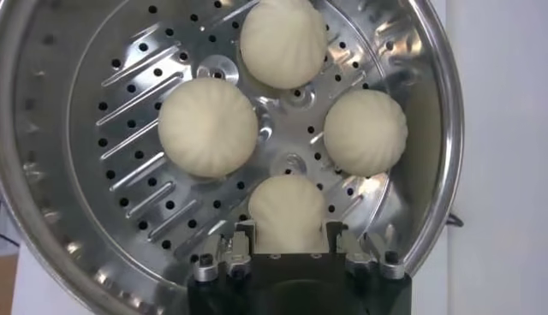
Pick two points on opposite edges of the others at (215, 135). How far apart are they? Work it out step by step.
Physical size ≈ 7.5 cm
Endpoints: (172, 92), (243, 163)
Size in the image = √((243 - 172)² + (163 - 92)²) = 100 px
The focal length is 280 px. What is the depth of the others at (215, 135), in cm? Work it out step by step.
Depth = focal length · physical size / size in the image = 280 · 7.5 / 100 = 21.0 cm
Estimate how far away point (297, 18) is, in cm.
20.7
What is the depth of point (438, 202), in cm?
21.0
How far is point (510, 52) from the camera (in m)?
0.441
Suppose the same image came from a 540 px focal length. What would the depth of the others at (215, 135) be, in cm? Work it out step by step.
Depth = focal length · physical size / size in the image = 540 · 7.5 / 100 = 40.5 cm
